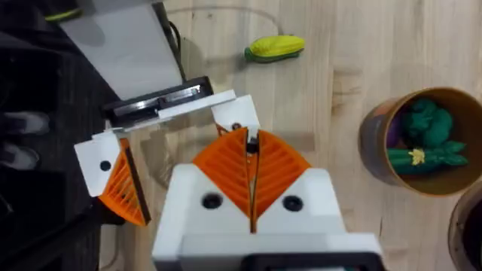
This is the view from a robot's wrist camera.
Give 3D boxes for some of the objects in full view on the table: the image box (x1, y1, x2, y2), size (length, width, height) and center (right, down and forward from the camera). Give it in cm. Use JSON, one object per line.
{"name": "yellow toy corn", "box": [244, 35, 305, 63], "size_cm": [9.2, 3.7, 3.0], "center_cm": [5.2, -13.2, 42.6]}

